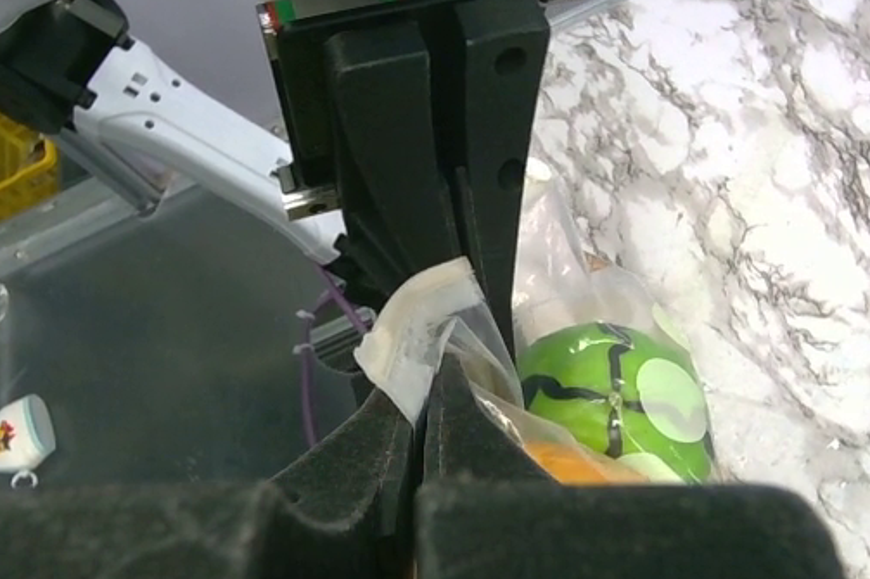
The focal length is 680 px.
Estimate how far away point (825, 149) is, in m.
0.586
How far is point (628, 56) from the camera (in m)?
0.687
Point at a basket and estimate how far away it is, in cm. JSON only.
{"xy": [7, 171], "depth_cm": 197.5}
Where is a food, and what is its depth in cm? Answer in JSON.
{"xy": [621, 388], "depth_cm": 21.5}
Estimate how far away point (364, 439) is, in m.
0.094
